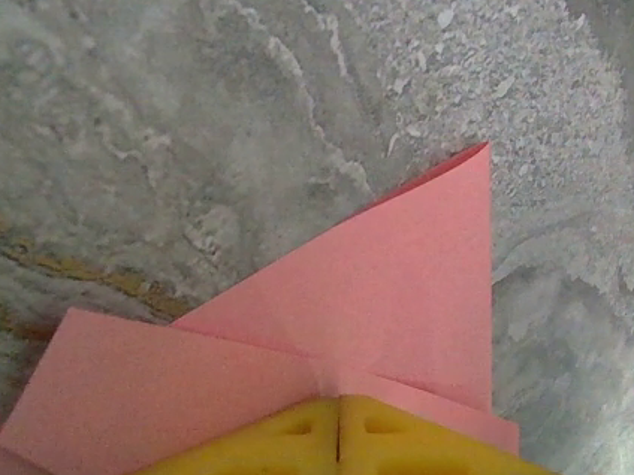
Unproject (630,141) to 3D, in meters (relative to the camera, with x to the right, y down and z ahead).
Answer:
(0.084, -0.026, 0.155)

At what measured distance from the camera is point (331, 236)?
8.3 centimetres

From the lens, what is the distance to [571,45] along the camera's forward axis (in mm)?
118

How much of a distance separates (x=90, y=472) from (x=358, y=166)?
5.0 centimetres

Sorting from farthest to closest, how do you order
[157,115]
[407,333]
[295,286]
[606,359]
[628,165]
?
[606,359] > [628,165] > [407,333] > [295,286] > [157,115]

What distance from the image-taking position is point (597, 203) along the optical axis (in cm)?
15.0

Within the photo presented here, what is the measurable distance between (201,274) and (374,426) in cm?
3.3

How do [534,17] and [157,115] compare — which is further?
[534,17]

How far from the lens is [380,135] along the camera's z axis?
8.5cm

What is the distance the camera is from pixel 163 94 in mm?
60

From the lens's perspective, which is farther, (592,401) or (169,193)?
(592,401)

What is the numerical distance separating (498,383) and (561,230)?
0.039 meters

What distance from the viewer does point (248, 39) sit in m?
0.065

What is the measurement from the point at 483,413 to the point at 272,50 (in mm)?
98

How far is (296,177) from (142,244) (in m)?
0.022

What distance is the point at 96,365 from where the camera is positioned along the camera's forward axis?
6.3 cm

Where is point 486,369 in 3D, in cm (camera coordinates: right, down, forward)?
(3.6, 2.8, 12.7)

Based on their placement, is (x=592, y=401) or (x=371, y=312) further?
(x=592, y=401)

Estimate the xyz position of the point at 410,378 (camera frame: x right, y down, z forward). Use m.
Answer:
(0.017, 0.025, 0.107)

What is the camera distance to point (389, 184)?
0.089 metres

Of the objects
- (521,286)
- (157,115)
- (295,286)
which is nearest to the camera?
(157,115)

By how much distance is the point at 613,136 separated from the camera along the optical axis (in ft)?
0.479

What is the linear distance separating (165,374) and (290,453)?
0.018 metres
